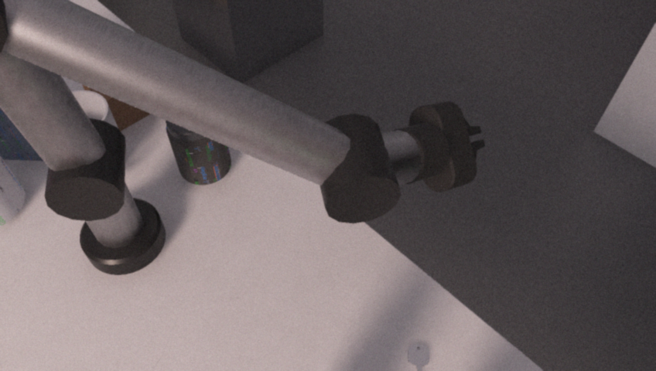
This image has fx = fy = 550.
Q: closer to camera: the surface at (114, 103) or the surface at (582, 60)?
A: surface at (114, 103)
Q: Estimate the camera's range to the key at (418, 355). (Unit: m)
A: 0.64
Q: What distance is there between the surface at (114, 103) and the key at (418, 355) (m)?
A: 0.55
